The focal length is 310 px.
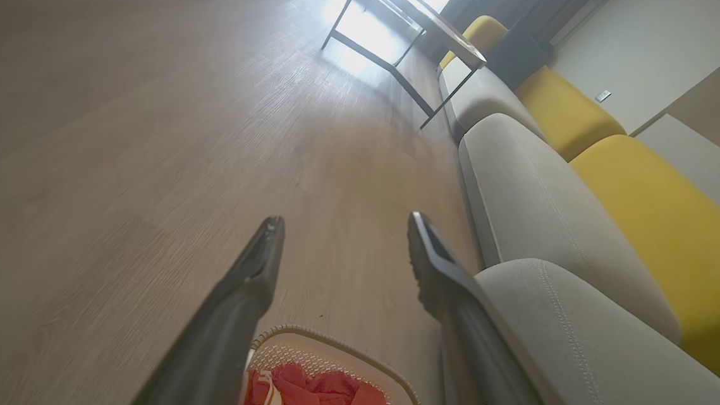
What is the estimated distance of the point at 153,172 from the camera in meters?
0.637

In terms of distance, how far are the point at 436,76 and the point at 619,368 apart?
107.20 inches

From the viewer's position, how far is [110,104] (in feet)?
2.228

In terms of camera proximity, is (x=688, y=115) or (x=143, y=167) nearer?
(x=143, y=167)

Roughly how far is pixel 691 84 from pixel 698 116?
8.43 inches

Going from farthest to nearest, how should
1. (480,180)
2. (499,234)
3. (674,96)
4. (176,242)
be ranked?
(674,96)
(480,180)
(499,234)
(176,242)

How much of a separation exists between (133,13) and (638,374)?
60.70 inches

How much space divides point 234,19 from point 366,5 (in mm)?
1888

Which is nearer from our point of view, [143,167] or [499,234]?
[143,167]

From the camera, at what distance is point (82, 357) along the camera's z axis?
402 mm

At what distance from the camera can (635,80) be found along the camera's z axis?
2073 mm

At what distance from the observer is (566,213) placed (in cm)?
97.0

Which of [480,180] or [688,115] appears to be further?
[688,115]

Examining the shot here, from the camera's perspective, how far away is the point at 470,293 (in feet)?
0.233

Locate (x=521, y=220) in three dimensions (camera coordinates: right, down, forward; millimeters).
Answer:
(544, 60, 1054)

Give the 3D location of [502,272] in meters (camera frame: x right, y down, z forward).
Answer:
(0.306, 0.150, 0.678)

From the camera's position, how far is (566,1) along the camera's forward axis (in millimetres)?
3156

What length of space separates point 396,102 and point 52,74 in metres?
1.470

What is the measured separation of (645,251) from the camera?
1.252 meters

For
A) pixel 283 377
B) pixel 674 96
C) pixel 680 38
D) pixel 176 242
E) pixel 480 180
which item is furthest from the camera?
pixel 680 38

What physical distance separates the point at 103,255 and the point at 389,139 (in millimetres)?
1116

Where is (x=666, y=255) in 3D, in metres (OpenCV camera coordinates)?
(1.199, 0.210, 1.198)

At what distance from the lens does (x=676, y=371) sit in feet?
1.871
